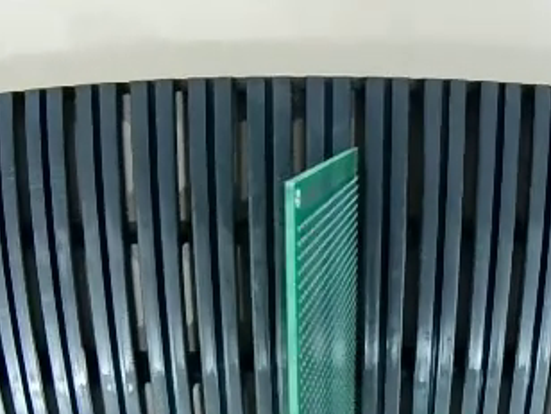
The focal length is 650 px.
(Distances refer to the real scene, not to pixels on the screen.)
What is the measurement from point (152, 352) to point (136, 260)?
0.027 m

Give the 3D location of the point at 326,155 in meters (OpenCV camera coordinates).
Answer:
(0.014, -0.014, 0.175)

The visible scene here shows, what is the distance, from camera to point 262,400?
18.4 cm

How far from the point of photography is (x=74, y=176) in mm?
179

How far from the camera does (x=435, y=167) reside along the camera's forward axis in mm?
171

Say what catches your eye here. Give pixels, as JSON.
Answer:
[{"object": "thin green circuit board", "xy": [322, 377]}]

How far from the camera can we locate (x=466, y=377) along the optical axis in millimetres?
181

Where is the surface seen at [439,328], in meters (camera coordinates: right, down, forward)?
(0.048, 0.035, 0.181)

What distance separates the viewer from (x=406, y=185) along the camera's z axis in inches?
6.92

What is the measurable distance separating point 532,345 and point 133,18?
0.516 feet

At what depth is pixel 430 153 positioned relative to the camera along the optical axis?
6.70 inches

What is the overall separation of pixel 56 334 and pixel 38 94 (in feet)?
0.231

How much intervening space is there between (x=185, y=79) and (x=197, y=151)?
0.067ft

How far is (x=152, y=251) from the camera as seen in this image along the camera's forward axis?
0.178 meters

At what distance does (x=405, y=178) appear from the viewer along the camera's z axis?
0.562ft
